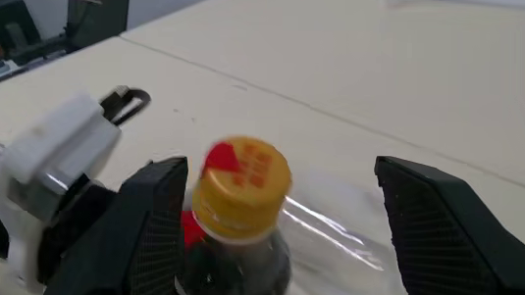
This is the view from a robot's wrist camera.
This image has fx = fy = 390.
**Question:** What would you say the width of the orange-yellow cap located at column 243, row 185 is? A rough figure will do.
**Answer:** 27 millimetres

